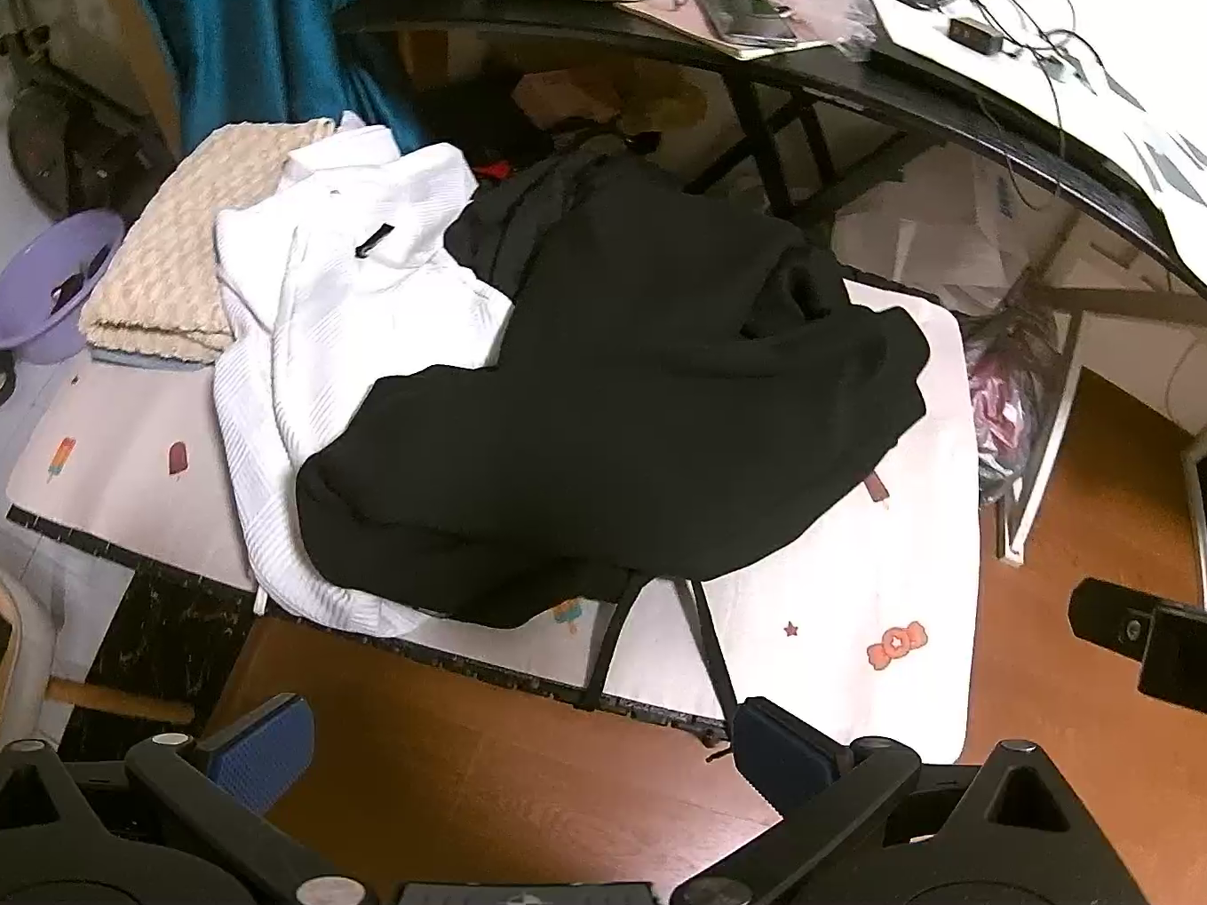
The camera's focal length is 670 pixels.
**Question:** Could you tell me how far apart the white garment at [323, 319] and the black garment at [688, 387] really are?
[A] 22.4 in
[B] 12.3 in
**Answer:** [B] 12.3 in

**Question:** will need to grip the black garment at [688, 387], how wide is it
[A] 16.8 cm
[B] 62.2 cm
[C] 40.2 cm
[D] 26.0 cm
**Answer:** [D] 26.0 cm

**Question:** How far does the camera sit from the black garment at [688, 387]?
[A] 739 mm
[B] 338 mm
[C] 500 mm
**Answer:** [C] 500 mm

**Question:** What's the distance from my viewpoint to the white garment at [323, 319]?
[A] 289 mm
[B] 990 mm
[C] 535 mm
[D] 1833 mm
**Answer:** [C] 535 mm

